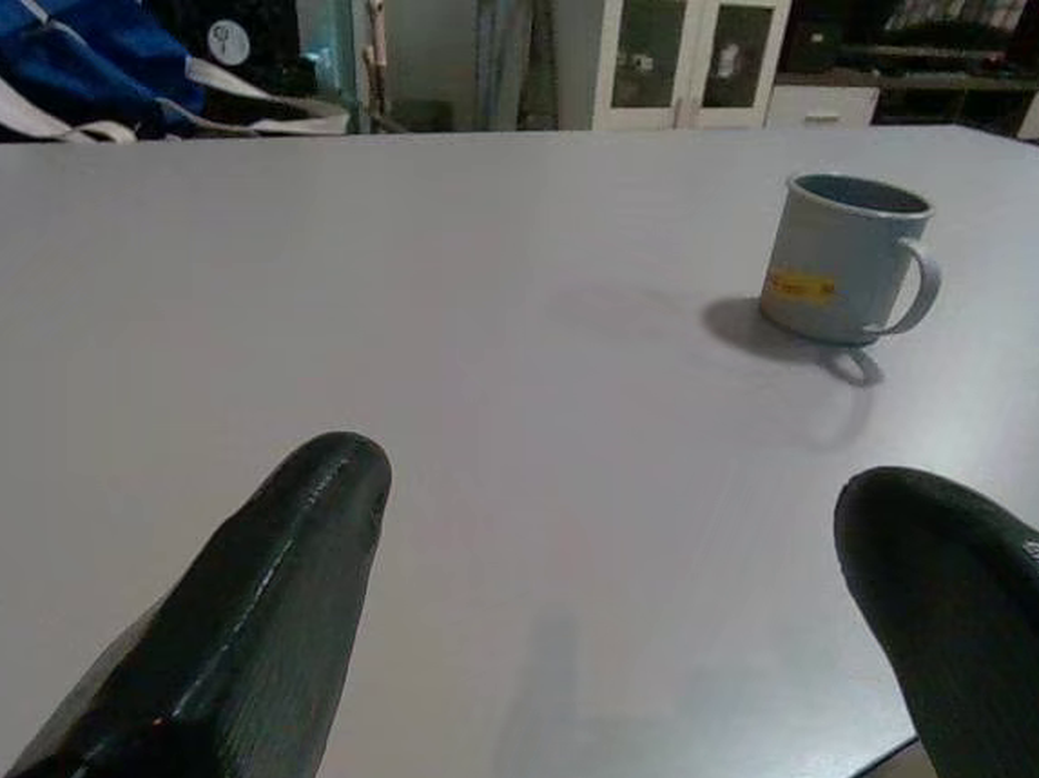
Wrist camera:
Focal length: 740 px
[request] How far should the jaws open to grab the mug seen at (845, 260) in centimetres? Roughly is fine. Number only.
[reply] 9
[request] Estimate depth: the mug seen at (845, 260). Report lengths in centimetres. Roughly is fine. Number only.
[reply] 40
